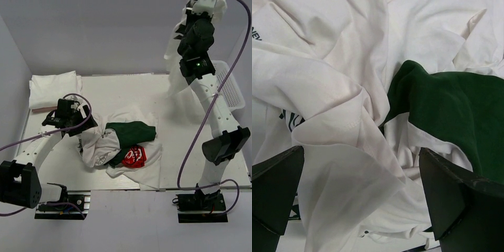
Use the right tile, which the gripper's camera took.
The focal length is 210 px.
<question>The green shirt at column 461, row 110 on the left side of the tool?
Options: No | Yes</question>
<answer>No</answer>
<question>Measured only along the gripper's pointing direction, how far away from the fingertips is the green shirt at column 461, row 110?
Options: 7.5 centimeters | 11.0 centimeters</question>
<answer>7.5 centimeters</answer>
